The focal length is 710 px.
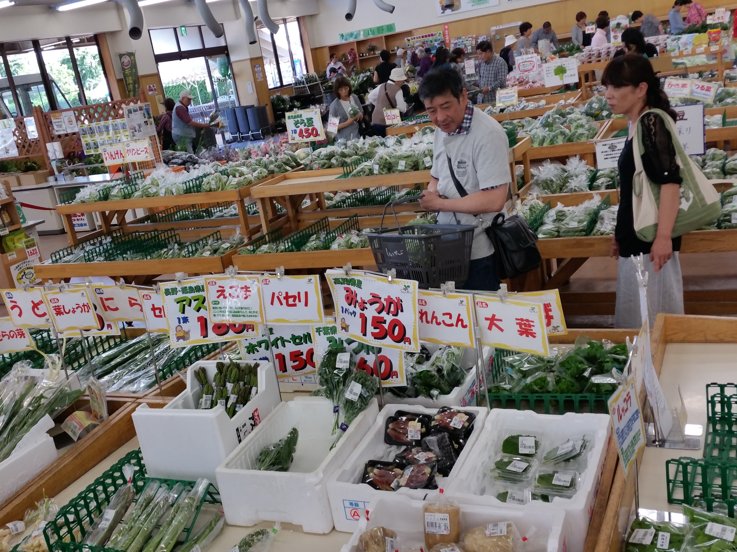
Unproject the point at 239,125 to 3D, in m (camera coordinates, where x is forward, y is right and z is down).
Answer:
(15.52, -2.87, -3.34)

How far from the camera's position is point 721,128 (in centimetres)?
552

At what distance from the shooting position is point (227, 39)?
16.6 m

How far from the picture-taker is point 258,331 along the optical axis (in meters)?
2.40

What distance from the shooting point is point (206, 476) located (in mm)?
2044

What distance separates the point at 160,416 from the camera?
80.0 inches

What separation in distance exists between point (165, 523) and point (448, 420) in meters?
0.81

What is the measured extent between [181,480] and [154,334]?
63.6 inches

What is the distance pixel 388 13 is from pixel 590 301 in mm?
14000

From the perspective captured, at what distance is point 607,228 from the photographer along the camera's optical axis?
3.88 metres

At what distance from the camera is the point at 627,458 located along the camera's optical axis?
4.88 feet

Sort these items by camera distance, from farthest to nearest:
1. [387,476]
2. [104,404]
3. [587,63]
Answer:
[587,63] → [104,404] → [387,476]

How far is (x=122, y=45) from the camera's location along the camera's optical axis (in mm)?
13357

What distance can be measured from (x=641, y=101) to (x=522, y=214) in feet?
4.35

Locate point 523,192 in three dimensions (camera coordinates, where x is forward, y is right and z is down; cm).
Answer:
(474, 102, -55)

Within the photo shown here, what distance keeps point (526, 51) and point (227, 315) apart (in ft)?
31.9

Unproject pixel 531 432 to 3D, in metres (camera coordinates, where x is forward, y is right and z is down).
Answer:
(1.91, 0.43, 0.42)

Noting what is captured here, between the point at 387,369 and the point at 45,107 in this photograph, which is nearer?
the point at 387,369

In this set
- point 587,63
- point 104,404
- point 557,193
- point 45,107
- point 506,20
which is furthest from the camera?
point 506,20

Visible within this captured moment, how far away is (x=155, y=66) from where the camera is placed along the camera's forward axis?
13.9 m

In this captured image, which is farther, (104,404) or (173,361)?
(173,361)

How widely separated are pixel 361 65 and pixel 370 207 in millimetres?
15004

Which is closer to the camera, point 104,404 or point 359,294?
point 359,294
